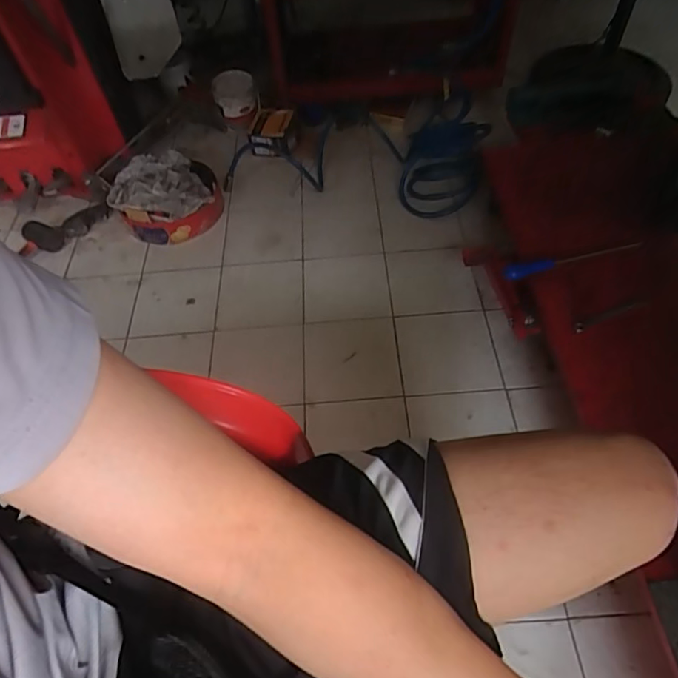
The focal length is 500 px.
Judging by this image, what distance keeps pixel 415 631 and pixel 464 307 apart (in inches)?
32.60

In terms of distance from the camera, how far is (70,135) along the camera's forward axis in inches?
47.10

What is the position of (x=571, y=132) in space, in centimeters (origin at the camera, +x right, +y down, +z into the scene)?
(50.1, -44.6, 107.0)

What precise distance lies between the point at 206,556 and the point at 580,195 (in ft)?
3.377

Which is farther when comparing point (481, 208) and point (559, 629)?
point (481, 208)

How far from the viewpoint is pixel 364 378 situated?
993 millimetres

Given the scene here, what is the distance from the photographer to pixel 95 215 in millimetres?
1258

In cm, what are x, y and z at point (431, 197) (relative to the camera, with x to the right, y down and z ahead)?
(22.0, -33.9, 118.7)

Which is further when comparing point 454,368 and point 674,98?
point 674,98

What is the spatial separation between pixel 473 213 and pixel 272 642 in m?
1.032

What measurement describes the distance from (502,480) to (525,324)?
56.2 centimetres

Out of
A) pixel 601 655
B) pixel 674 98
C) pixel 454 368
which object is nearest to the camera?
pixel 601 655

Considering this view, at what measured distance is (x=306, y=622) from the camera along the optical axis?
27.1 centimetres

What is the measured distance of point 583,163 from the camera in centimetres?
102.7

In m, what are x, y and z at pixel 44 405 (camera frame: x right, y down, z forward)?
(-0.114, 0.026, 0.193)

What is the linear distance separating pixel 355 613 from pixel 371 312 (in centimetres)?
82.5

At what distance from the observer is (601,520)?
1.077 feet

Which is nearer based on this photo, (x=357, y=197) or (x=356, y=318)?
(x=356, y=318)

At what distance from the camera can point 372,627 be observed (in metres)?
0.277

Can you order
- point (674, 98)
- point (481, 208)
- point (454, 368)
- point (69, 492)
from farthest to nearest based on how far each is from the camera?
point (674, 98)
point (481, 208)
point (454, 368)
point (69, 492)

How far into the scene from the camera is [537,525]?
0.329 m

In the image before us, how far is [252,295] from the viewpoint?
111.9 centimetres

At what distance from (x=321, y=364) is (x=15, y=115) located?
85.1 cm
